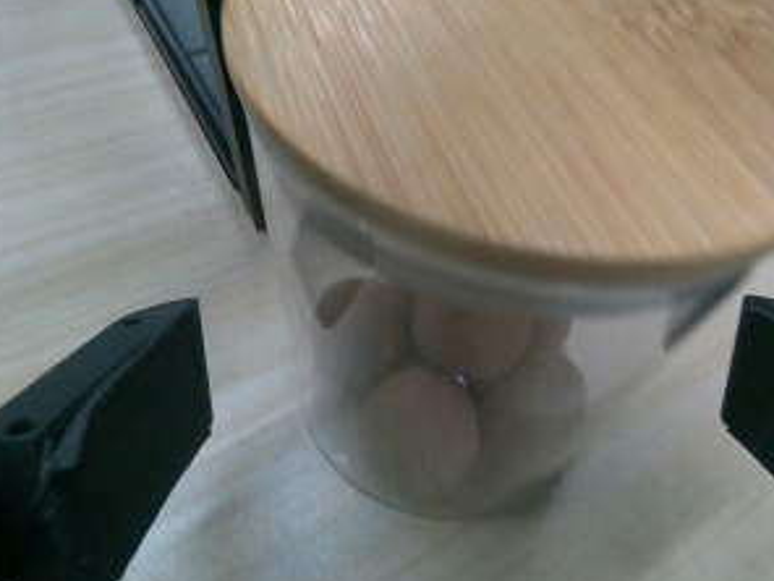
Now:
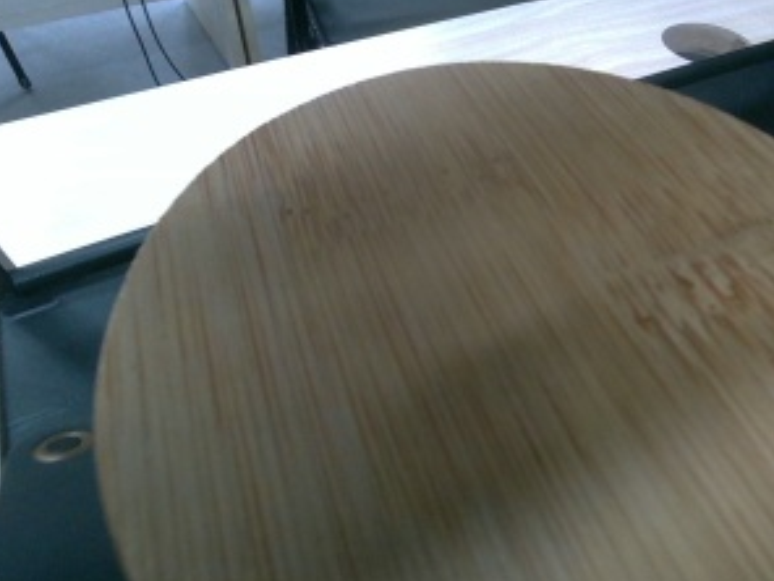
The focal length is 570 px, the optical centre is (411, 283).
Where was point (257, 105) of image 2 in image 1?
out of view
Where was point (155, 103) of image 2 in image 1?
out of view
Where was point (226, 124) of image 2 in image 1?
out of view
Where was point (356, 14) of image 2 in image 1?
out of view
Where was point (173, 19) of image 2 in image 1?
out of view
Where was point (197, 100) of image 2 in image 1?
out of view
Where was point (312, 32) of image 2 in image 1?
out of view
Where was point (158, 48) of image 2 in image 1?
out of view
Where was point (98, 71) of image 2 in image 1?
out of view
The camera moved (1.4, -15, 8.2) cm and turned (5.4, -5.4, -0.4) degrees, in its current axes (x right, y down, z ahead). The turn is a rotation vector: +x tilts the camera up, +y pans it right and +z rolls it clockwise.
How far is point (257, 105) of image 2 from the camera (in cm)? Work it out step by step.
Same point in image 1: out of view, so can't triangulate
Depth ~ 26.4 cm
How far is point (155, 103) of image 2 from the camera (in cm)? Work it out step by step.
Same point in image 1: out of view, so can't triangulate
Depth ~ 26.3 cm
